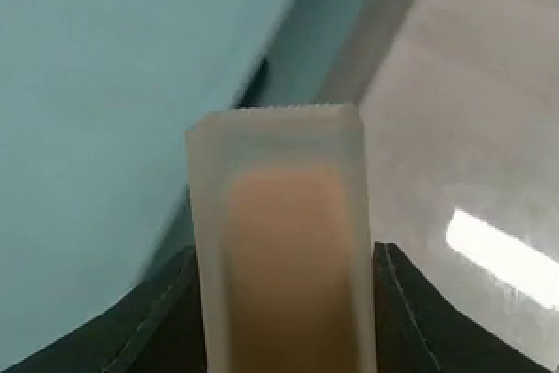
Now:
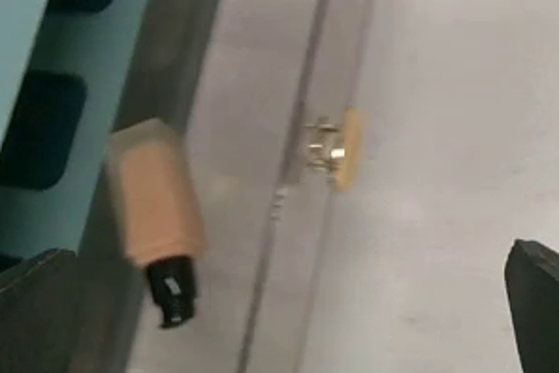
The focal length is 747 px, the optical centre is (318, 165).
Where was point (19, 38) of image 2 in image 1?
[254, 14]
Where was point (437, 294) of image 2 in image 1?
out of view
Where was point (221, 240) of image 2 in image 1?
hidden
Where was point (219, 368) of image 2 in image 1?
out of view
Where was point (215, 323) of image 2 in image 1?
out of view
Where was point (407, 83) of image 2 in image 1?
out of view
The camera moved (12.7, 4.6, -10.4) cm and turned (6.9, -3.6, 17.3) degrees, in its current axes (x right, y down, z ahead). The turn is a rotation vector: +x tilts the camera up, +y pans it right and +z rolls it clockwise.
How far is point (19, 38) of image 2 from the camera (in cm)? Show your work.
Match in image 1: (254, 14)
Lens distortion: small
Corrected for the turn = (254, 14) rotated by (-6.9, 3.6, -17.3) degrees = (273, 123)
Disparity in x = 273 - 19 = 254 px
Pixels from centre = 273 - 318 = -45 px
Depth = (focal length * move right - pixels from centre * move ahead) / disparity = (747 * 12.7 - (-45) * (-10.4)) / 254 = (9486.9 - 468) / 254 = 9018.9 / 254 = 35.5 cm
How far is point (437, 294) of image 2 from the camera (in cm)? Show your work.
Match in image 1: out of view, so can't triangulate
Depth ~ 42.0 cm
